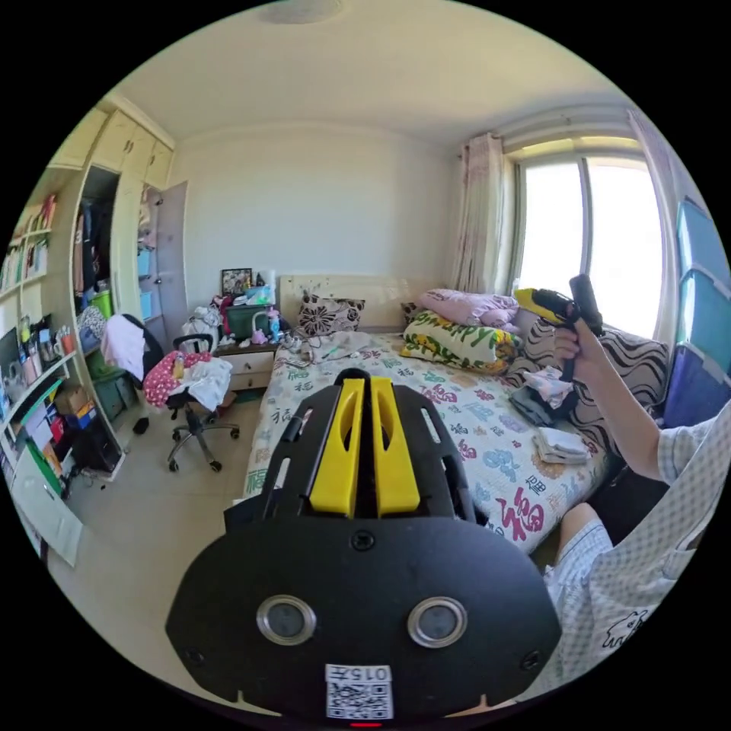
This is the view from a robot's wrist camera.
* **lens-to-spot at (342, 206) distance:** 2.03 m.
* **the bed at (457, 427) camera range:** 1.00 m.
* **the spot at (304, 324) z distance from camera:** 2.03 m.
* **the spot at (497, 502) distance from viewpoint:** 0.60 m.
* **the spot at (348, 201) ↔ the bed at (457, 427) distance:** 2.59 m.
* **closer to viewer the spot at (219, 458) vs the spot at (308, 307):** The spot at (219, 458).
* **spatial distance the spot at (219, 458) to the spot at (384, 333):** 2.06 m.
